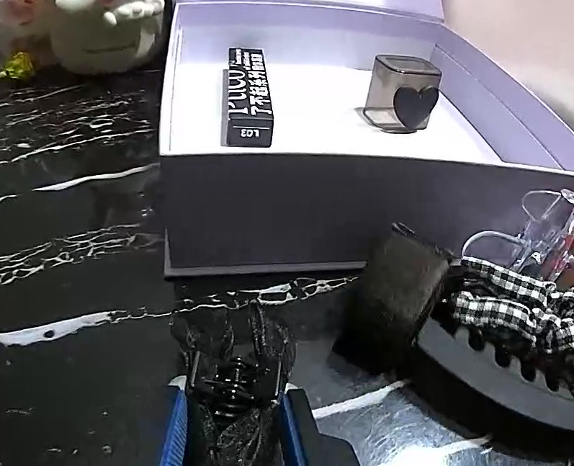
Camera distance of the dark woven block at (400, 293) in metres? A rough figure will do.
0.14 m
Camera distance of the spot at (158, 330) in metres? A rough figure will do.
0.16 m
Camera distance of the open lilac box at (375, 203) in metres? A rough figure will do.
0.17 m
Camera distance of the black stick box at (249, 106) in metres? A rough figure will do.
0.25 m
Camera distance of the spot at (91, 195) in metres? A rough figure will do.
0.21 m
Camera distance of the spot at (158, 276) in metres? A rough figure will do.
0.18 m
camera to the spot at (317, 146) distance pls
Use metres. A rough figure will do.
0.26 m
What's the camera depth reading for the spot at (221, 38) in metres? A rough figure will do.
0.32 m
